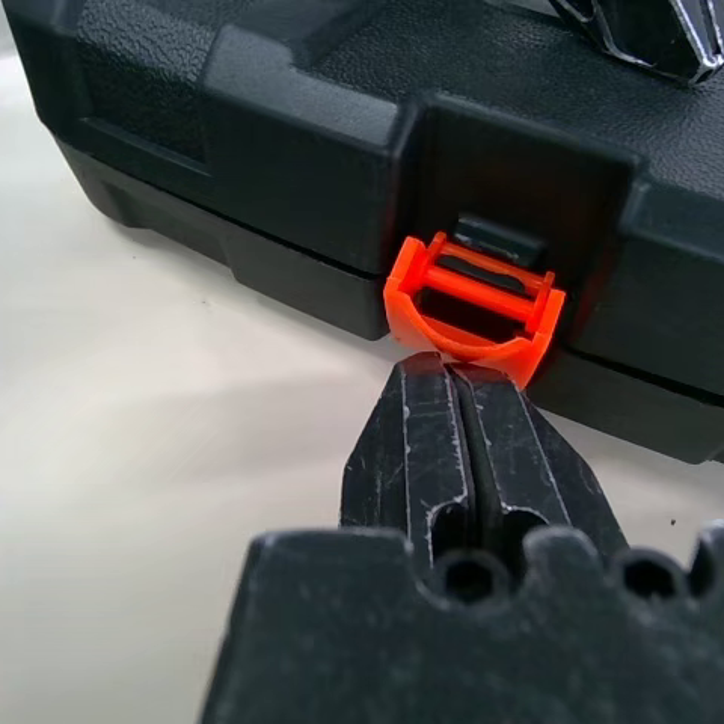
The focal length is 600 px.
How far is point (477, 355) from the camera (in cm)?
9.9
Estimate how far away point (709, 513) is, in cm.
12.0
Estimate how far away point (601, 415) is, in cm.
12.4
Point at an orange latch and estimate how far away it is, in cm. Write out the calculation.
Position in the image: (435, 267)
Edges: (390, 276), (552, 335)
Apparent size = √((552 − 390)² + (335 − 276)²) = 172 px
Physical size ≈ 2.8 cm
Distance from the camera = focal length × physical size / apparent size = 600 × 2.8 / 172 = 9.8 cm
